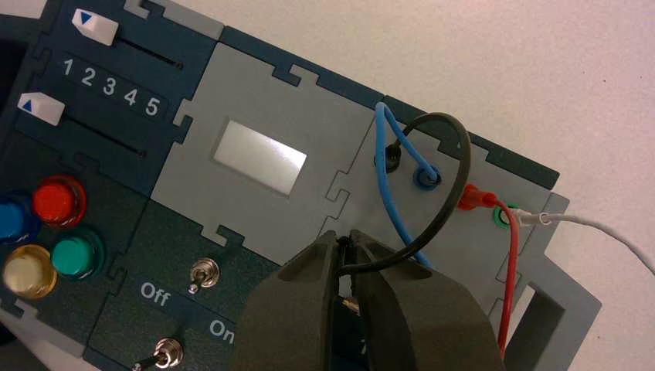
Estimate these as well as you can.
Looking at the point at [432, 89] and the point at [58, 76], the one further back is the point at [432, 89].
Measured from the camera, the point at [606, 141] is 245 mm away.
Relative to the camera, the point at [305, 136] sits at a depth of 182 mm.
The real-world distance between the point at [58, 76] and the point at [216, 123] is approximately 104 mm.
